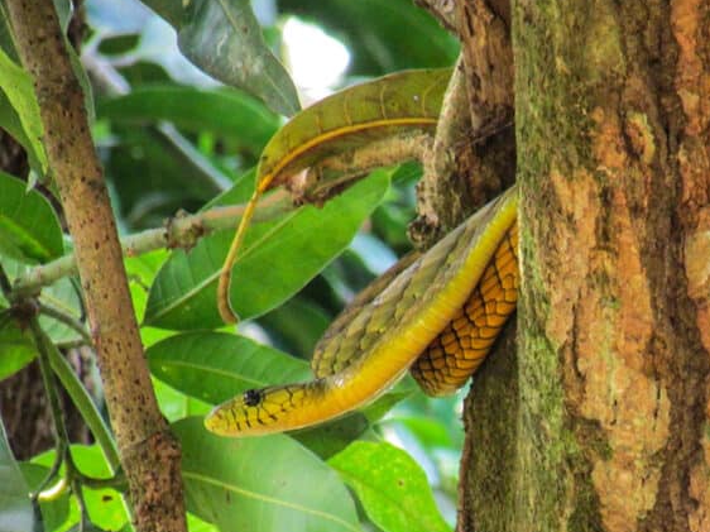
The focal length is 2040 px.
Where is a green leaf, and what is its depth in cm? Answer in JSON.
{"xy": [260, 260], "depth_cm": 84.6}
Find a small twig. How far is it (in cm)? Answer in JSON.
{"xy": [159, 240], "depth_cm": 84.0}
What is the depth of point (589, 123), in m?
0.585
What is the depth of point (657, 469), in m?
0.613
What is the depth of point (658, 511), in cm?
61.7
